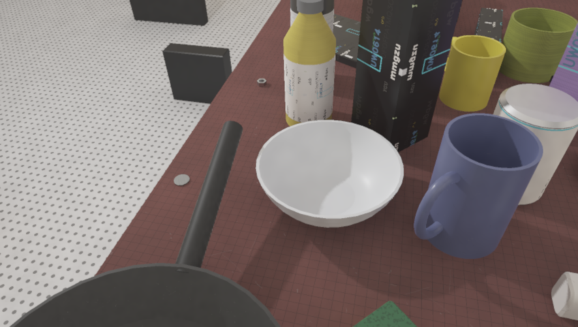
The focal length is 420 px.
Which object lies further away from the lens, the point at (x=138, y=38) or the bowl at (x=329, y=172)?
point at (x=138, y=38)
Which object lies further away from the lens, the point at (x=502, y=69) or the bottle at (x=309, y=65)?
point at (x=502, y=69)
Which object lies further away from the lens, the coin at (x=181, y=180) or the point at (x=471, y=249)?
coin at (x=181, y=180)
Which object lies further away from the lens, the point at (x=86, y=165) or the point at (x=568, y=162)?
point at (x=86, y=165)
